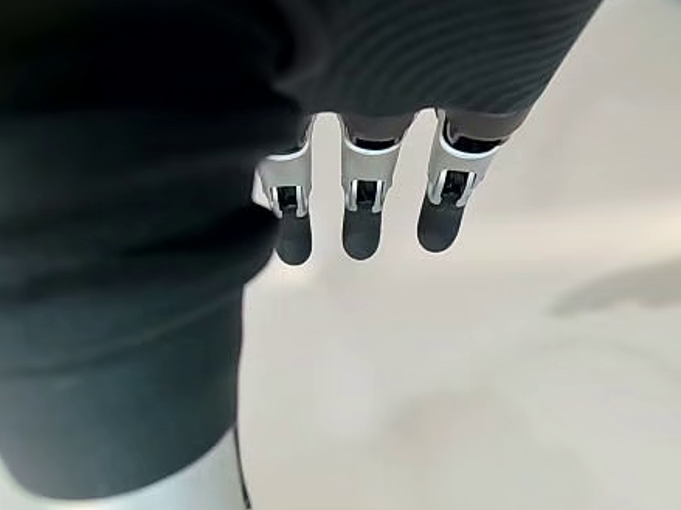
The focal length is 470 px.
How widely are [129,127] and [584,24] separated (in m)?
0.071

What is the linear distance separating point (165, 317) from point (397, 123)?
0.280 feet

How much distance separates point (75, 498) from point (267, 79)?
0.066 metres

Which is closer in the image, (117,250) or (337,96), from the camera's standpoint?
(117,250)

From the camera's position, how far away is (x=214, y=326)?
0.068 m

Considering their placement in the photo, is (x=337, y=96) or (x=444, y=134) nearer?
(x=337, y=96)

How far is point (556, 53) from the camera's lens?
8.2 cm

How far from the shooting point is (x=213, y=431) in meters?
0.073

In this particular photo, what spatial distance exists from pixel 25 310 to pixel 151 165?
0.023 meters

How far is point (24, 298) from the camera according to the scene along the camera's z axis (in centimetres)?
5.3

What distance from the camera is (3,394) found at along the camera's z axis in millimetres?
58

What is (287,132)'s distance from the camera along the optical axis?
0.064 meters

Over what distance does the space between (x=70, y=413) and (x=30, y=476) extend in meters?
0.017

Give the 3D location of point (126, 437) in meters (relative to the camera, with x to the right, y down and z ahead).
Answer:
(-0.030, 0.026, 0.064)

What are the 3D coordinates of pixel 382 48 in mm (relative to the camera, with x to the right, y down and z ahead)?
(6, -30, 71)

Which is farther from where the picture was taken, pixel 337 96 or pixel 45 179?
pixel 337 96

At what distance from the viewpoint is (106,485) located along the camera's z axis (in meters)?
0.066

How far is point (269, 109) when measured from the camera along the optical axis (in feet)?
0.188

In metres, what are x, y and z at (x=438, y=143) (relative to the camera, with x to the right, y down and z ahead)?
(0.028, -0.032, 0.138)

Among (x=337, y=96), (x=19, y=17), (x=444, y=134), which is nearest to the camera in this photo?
(x=19, y=17)

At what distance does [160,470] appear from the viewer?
0.068 meters

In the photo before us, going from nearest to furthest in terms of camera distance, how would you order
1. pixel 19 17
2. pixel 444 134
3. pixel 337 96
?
pixel 19 17
pixel 337 96
pixel 444 134
